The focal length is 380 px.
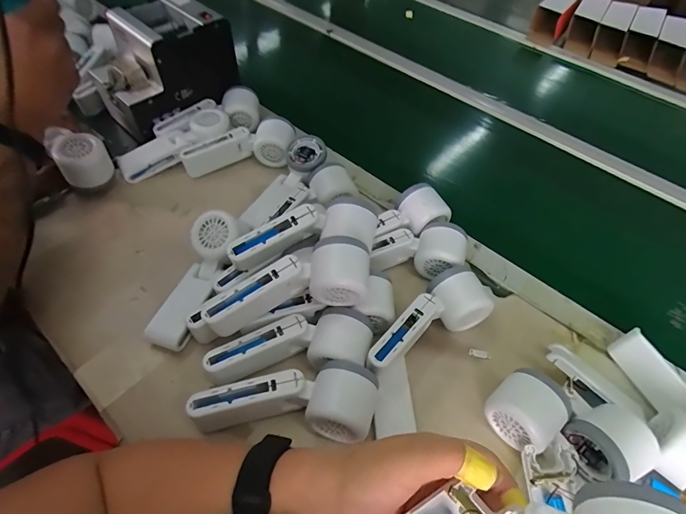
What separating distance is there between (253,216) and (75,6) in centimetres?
50.0

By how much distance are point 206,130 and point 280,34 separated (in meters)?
1.19

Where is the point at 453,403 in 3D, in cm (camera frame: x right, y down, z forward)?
(11.1, 14.7, 38.1)

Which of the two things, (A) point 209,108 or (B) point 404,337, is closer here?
(B) point 404,337

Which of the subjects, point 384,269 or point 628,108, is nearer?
point 384,269

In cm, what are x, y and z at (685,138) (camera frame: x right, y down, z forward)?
(67.0, -23.3, 74.4)

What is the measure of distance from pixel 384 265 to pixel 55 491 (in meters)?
0.35

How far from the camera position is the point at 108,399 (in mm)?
357

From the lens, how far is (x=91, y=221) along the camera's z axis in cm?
46.9

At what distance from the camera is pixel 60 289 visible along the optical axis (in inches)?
15.94

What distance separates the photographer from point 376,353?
361mm

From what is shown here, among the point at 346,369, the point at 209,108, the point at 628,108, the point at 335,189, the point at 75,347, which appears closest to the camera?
the point at 346,369

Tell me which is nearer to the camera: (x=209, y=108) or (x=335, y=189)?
(x=335, y=189)

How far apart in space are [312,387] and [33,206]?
380mm

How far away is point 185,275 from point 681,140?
93.7 centimetres

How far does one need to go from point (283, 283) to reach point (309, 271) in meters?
0.03

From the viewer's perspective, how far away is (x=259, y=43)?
1.38 meters

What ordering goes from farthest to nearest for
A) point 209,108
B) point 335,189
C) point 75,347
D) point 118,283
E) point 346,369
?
1. point 209,108
2. point 335,189
3. point 118,283
4. point 75,347
5. point 346,369

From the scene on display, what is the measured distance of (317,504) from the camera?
0.24m

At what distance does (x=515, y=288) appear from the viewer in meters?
0.47

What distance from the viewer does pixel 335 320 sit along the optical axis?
14.82 inches

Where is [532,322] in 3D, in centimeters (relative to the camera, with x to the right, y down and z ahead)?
(22.2, 7.7, 44.5)

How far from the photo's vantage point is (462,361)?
0.41 m
